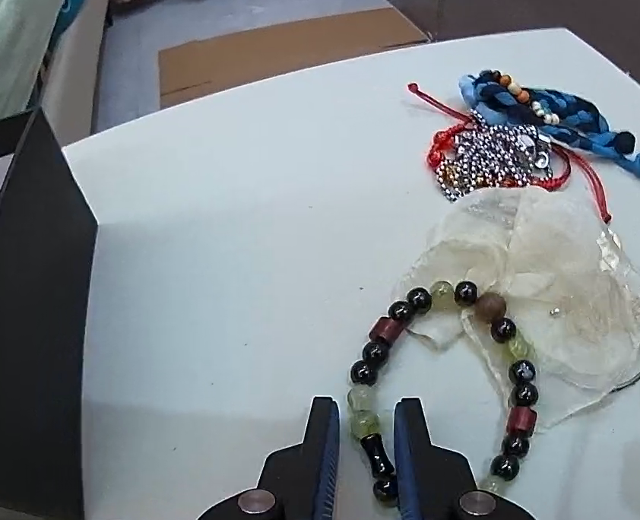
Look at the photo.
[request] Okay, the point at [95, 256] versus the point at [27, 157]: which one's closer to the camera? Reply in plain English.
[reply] The point at [27, 157], it seems.
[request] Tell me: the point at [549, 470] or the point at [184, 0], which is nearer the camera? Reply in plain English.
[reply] The point at [549, 470] is closer to the camera.
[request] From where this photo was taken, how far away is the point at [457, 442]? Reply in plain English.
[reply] The point at [457, 442] sits about 4.7in away.
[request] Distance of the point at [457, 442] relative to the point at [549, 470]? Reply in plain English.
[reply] The distance is about 1.1in.
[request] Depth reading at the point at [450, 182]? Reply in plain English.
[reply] Around 6.8in.
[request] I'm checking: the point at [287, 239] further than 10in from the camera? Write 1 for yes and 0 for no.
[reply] 0
